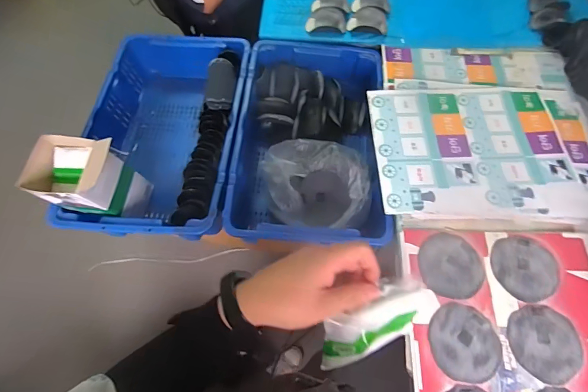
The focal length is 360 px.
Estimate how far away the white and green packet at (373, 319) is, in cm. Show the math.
Endpoints: (321, 356), (425, 289)
Actual size ≈ 13.8 cm
Size in the image = √((425 - 321)² + (356 - 289)²) = 124 px
Depth = focal length × actual size / size in the image = 360 × 13.8 / 124 = 40.1 cm
